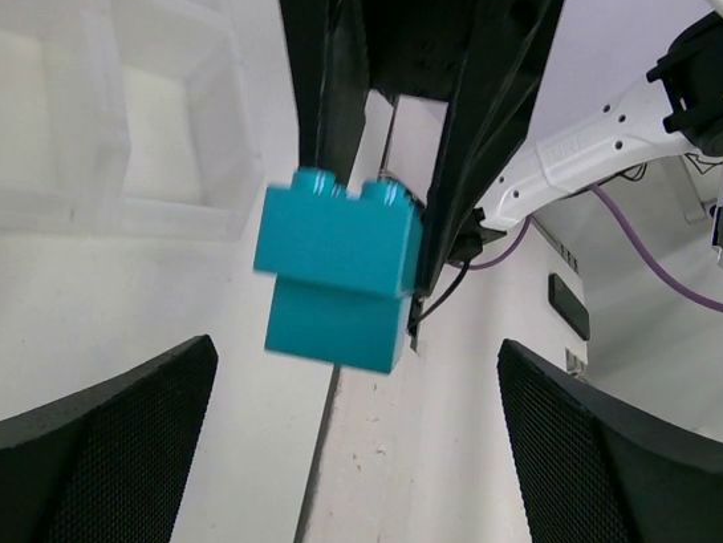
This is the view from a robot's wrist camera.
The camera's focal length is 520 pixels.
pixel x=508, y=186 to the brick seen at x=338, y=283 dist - 433 millimetres
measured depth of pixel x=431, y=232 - 146 millimetres
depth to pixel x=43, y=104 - 399 millimetres
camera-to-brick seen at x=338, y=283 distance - 106 millimetres
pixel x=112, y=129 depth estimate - 346 millimetres
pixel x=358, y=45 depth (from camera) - 167 millimetres
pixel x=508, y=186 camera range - 504 millimetres
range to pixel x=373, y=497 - 503 millimetres
